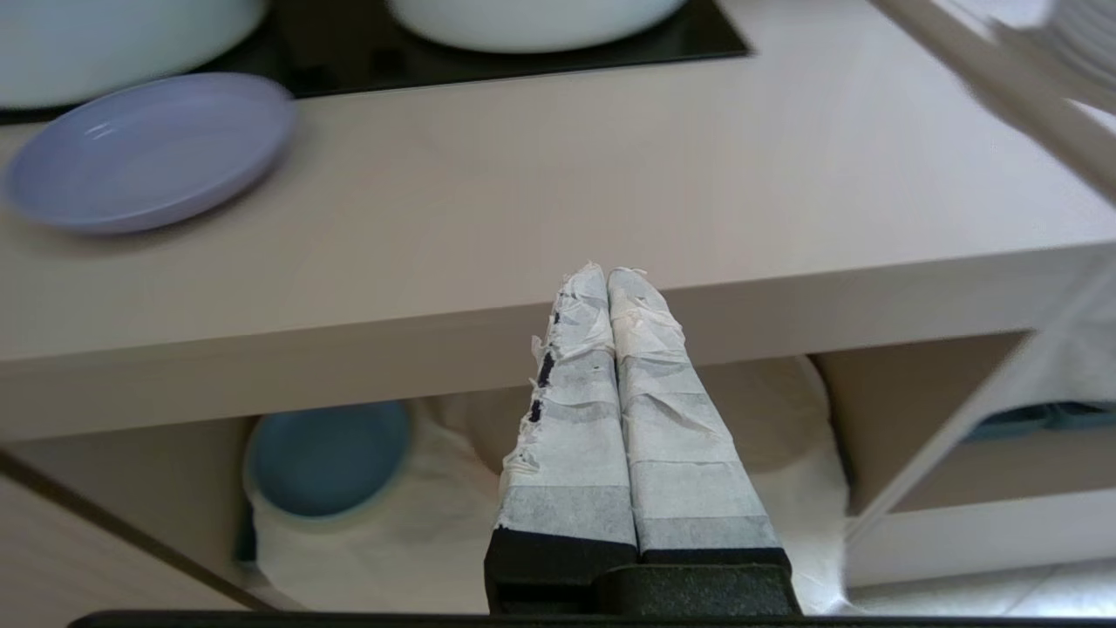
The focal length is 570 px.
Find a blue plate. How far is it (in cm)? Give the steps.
Pixel: (327, 454)
Opposite edges: (249, 470), (406, 453)
Size in pixels = √((406 − 249)² + (470 − 453)²) = 158 px
Actual size ≈ 19.6 cm
Distance = focal length × actual size / size in pixels = 570 × 19.6 / 158 = 70.7 cm
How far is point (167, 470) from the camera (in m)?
0.593
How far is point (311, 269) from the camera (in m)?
0.353
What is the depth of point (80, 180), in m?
0.414
